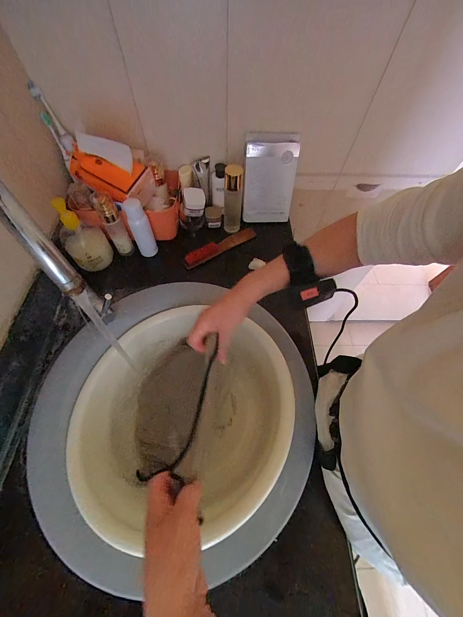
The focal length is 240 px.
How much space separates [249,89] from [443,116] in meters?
0.449

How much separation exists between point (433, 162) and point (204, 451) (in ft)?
2.844

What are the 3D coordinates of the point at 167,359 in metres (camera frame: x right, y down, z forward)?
(-0.143, 0.114, 0.534)

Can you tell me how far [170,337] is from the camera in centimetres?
53.9

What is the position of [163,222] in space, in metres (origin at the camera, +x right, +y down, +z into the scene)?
(-0.163, -0.207, 0.580)

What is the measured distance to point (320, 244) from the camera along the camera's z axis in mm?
357

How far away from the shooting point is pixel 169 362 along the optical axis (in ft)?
1.755

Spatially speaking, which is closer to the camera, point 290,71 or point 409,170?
point 290,71

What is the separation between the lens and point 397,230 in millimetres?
271

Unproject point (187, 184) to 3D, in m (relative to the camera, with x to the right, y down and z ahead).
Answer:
(-0.113, -0.317, 0.614)

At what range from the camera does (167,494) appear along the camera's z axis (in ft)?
0.820

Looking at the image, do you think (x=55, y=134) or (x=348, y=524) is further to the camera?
(x=55, y=134)

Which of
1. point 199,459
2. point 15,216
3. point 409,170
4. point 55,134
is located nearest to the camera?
point 15,216

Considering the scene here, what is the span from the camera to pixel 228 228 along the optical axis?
663mm

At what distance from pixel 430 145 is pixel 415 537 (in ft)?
2.501

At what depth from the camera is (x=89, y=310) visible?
0.982 feet

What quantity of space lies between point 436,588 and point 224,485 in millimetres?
326

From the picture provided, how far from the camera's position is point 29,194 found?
1.711ft

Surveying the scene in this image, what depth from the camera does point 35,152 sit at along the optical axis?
19.49 inches

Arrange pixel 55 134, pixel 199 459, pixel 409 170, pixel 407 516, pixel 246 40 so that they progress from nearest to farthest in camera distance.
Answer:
pixel 407 516, pixel 246 40, pixel 199 459, pixel 55 134, pixel 409 170

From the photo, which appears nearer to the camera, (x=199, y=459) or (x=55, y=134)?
(x=199, y=459)

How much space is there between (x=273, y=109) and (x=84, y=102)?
0.487m

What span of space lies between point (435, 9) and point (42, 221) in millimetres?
876
